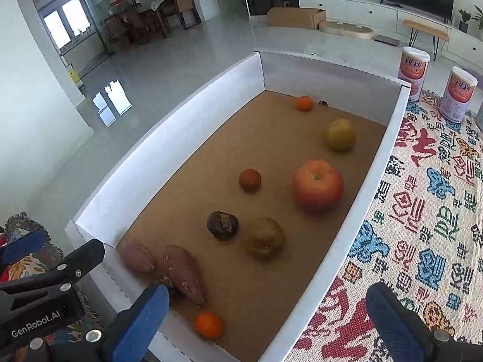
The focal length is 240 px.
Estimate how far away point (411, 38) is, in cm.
161.9
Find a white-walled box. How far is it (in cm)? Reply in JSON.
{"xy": [310, 78], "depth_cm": 40.4}
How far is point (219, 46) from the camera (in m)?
2.072
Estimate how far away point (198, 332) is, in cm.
23.4
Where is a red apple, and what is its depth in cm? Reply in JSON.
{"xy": [316, 183], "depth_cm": 27.6}
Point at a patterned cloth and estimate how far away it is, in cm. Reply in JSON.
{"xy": [470, 240], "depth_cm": 25.6}
